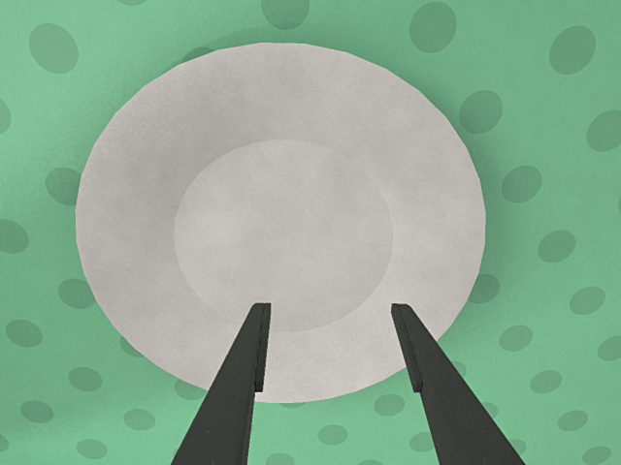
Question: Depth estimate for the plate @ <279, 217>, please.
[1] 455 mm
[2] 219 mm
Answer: 2

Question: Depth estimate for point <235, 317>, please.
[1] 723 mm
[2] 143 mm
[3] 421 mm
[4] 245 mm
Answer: 4

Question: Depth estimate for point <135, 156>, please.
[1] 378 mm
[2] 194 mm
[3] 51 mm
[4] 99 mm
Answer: 2

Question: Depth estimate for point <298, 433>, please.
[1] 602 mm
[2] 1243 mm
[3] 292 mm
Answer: 3

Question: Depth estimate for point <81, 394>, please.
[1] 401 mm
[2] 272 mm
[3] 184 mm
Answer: 2

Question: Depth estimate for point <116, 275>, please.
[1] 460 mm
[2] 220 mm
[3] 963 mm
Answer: 2

